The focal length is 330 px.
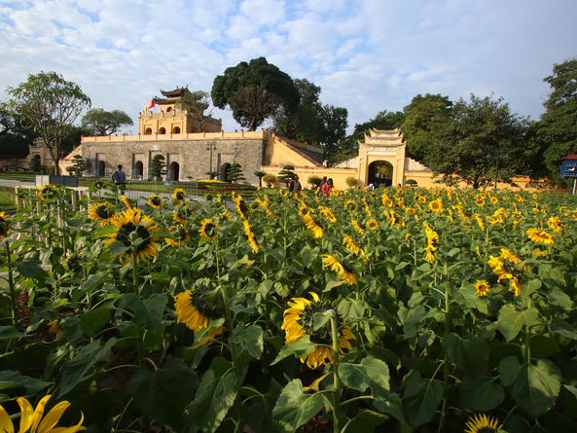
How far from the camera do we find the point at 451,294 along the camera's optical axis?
1.34 metres

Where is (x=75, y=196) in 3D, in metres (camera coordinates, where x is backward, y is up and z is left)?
(-4.24, 0.26, 2.69)

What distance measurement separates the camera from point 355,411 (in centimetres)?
149

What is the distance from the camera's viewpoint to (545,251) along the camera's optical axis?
1.98 meters

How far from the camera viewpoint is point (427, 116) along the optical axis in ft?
95.1

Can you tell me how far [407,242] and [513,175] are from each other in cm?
1873

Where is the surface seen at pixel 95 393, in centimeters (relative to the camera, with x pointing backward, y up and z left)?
(-110, -58, 63)

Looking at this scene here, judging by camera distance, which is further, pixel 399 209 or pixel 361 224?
pixel 399 209

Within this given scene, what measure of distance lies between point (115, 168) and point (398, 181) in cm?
2971

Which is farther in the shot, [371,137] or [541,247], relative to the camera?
[371,137]

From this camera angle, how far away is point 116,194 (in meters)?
3.59

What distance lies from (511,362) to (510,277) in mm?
378

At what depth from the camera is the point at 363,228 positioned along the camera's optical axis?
259cm

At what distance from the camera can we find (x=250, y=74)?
107ft

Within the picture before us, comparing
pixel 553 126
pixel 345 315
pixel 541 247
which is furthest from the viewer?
pixel 553 126

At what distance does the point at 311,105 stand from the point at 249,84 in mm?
12210

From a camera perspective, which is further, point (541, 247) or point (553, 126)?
point (553, 126)

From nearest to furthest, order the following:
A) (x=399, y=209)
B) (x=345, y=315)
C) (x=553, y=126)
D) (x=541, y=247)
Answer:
1. (x=345, y=315)
2. (x=541, y=247)
3. (x=399, y=209)
4. (x=553, y=126)

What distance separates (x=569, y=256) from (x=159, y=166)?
1289 inches

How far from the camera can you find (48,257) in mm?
2224

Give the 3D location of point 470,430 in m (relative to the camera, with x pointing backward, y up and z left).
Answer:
(-1.26, -0.84, -0.72)

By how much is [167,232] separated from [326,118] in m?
43.3

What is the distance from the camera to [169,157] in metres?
33.5
